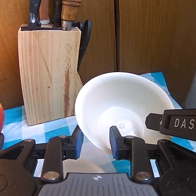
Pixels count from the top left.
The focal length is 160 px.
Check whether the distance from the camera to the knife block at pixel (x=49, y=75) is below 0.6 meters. Yes.
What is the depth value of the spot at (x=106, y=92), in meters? 0.189 meters.
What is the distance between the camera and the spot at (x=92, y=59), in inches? 15.3 inches.
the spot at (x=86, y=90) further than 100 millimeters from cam Yes.
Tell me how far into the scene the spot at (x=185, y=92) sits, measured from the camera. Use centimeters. 63.3 centimeters.
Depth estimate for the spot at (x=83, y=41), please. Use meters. 0.277 meters.
